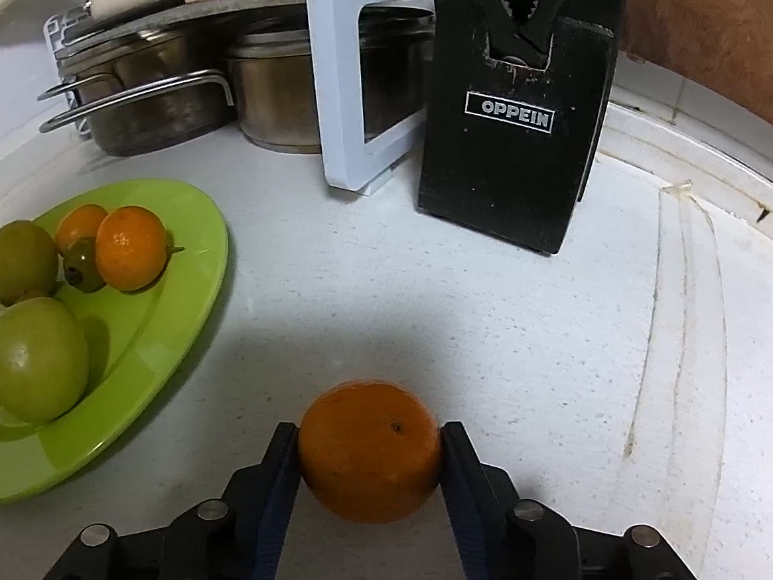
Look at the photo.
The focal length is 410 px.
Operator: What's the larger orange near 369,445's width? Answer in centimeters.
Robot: Approx. 3.7 cm
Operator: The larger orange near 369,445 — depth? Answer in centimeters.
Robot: Approx. 9.8 cm
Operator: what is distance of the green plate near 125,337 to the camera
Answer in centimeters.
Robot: Approx. 16.0 cm
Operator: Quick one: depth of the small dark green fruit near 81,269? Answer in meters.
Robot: Approx. 0.167 m
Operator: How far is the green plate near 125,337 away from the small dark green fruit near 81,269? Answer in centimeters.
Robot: Approx. 4.9 cm
